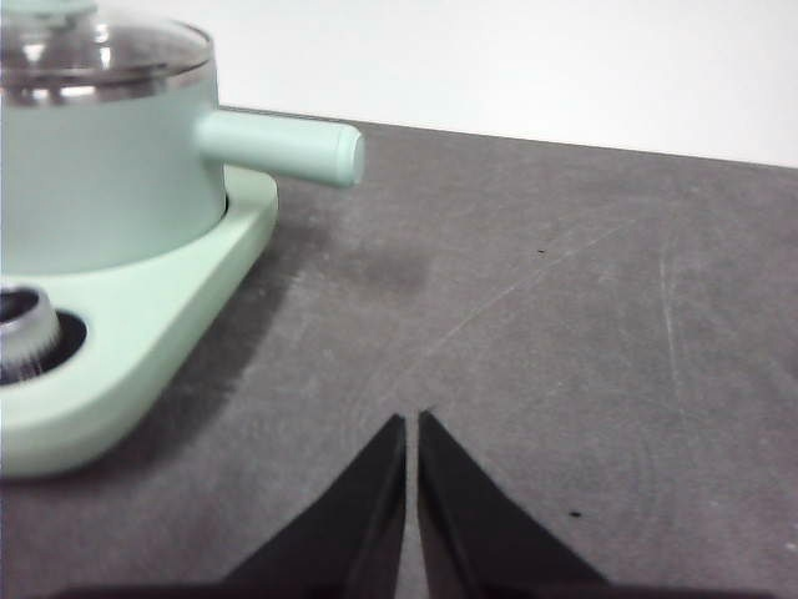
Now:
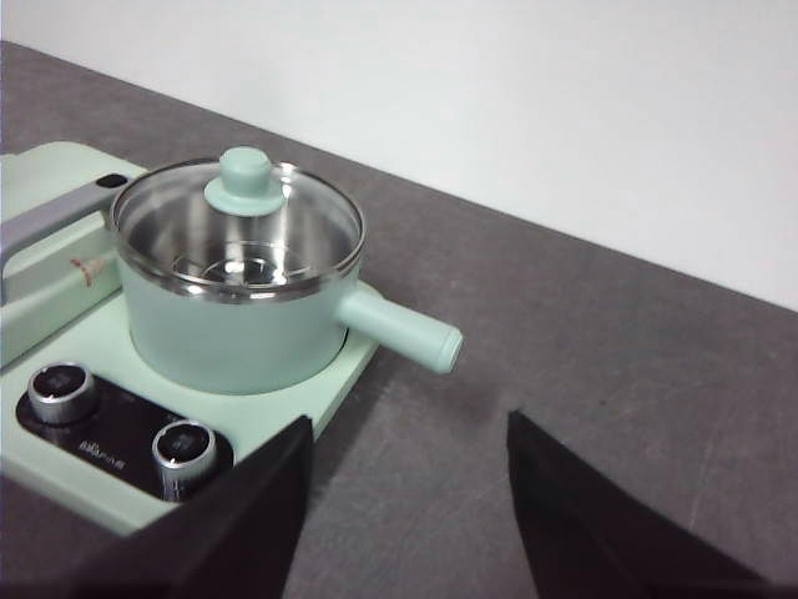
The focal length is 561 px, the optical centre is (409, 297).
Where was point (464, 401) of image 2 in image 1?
[390, 274]
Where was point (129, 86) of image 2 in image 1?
out of view
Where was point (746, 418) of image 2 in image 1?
[689, 239]
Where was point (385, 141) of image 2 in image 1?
[246, 76]
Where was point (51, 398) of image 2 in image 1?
out of view
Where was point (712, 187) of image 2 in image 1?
[592, 44]
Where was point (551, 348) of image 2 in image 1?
[474, 218]
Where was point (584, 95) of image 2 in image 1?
out of view
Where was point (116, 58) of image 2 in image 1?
out of view
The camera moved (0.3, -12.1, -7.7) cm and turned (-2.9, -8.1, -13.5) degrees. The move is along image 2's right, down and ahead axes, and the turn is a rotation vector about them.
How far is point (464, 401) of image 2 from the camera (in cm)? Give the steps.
Same point in image 1: (390, 274)
Lens distortion: small
Corrected for the turn = (390, 274) rotated by (2.9, 8.1, 13.5) degrees = (478, 251)
Shift in y = 251 − 401 = -150 px
Pixels from centre = 251 − 297 = -46 px
Depth = (focal length × move down − pixels from centre × move ahead) ÷ shift = (561 × (-12.1) − (-46) × (-7.7)) ÷ (-150) = (-6788.1 − 354.2) ÷ (-150) = -7142.3 ÷ (-150) = 47.6 cm
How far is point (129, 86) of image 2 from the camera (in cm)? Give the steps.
Same point in image 1: out of view, so can't triangulate
Depth by eye ≈ 84.3 cm
